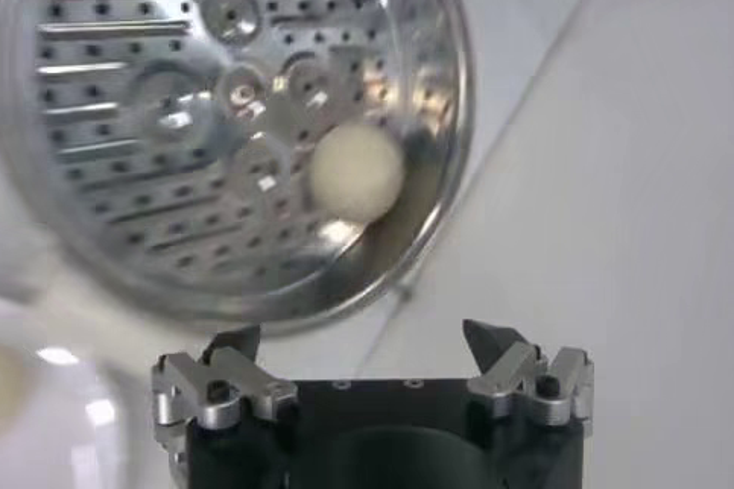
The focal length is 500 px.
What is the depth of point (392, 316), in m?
0.610
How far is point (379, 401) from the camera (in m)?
0.157
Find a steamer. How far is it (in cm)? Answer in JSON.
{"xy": [82, 23], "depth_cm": 29.0}
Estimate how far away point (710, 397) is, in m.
0.370
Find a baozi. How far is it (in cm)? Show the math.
Location: (354, 175)
Edge pixels: (341, 218), (372, 125)
Apparent size = sqrt((372 - 341)^2 + (218 - 125)^2) = 98 px
Physical size: about 7.4 cm
Depth = focal length * physical size / apparent size = 500 * 7.4 / 98 = 37.8 cm
